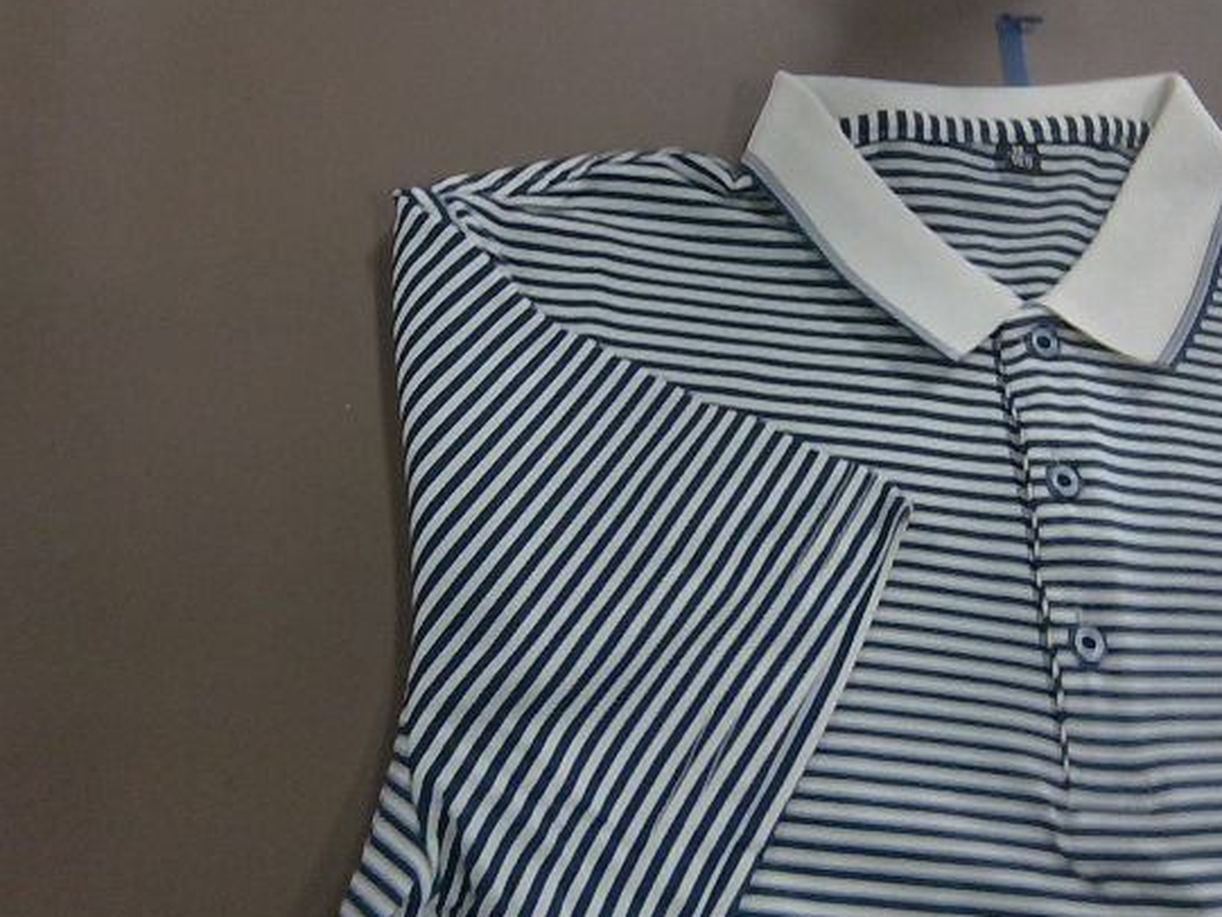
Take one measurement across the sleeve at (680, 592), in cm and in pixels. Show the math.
Real span ≈ 13.0 cm
Edges: (413, 569), (870, 610)
Span in the image = sqrt((870 - 413)^2 + (610 - 569)^2) = 459 px
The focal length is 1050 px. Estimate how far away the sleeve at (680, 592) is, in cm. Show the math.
Distance = focal length * real span / span in the image = 1050 * 13.0 / 459 = 29.7 cm
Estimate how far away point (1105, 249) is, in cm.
36.8
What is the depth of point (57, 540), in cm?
28.5
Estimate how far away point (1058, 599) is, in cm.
30.8
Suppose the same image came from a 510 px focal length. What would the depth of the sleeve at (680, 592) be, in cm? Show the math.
Distance = focal length * real span / span in the image = 510 * 13.0 / 459 = 14.4 cm
